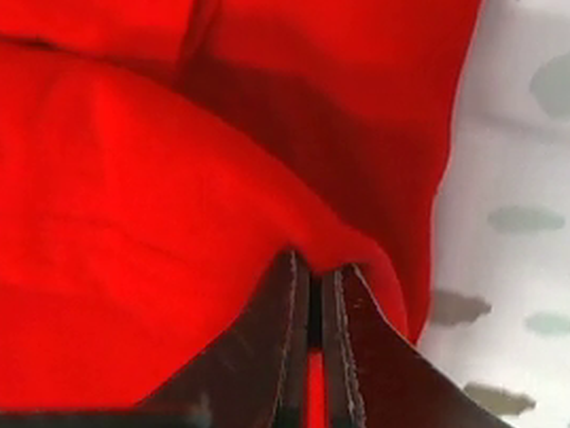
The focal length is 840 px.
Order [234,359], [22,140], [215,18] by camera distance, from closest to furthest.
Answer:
[234,359], [215,18], [22,140]

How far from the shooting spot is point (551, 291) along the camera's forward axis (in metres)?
0.191

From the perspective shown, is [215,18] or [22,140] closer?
[215,18]

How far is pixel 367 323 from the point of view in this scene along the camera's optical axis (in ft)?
0.353

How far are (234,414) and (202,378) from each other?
0.037ft

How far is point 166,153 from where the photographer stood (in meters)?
0.177

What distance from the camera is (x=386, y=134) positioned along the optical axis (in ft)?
0.575

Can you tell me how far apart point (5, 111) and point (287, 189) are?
8.4 cm

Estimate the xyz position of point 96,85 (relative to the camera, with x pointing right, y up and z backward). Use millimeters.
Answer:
(-42, 29, -187)

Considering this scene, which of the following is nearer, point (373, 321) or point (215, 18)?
point (373, 321)

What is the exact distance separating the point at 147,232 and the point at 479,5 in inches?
3.52

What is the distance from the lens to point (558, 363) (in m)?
0.201

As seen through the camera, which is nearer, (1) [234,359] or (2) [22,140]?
(1) [234,359]

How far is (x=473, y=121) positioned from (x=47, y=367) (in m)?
0.155

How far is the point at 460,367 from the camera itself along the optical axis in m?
0.217

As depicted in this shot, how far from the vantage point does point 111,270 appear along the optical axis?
215 mm

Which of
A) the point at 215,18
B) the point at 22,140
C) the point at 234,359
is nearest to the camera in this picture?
the point at 234,359

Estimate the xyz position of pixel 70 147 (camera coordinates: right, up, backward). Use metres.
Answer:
(-0.050, 0.016, -0.197)

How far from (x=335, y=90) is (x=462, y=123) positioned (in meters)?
0.029

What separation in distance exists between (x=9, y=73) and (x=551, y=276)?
135 millimetres

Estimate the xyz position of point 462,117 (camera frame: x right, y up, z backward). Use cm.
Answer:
(3.9, 2.1, -17.8)

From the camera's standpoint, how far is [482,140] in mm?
179

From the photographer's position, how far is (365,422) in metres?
0.077
